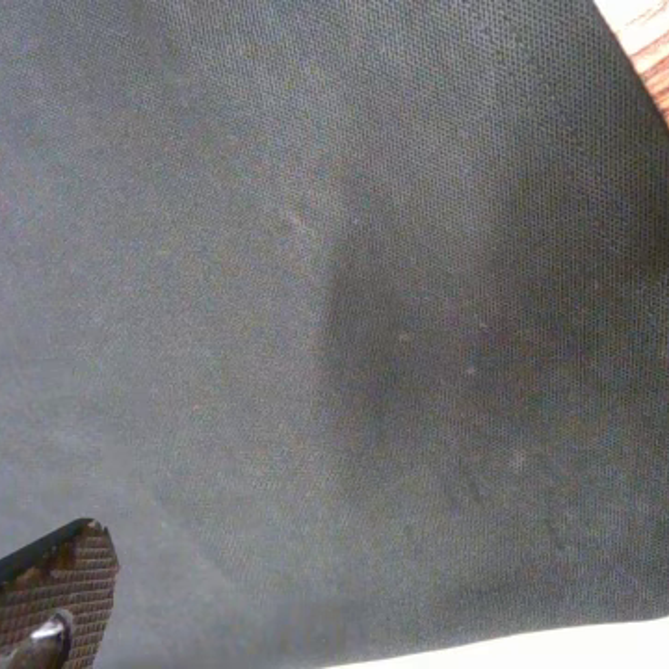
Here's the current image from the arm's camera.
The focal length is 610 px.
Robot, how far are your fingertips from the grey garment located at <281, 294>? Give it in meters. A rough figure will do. 0.08 m
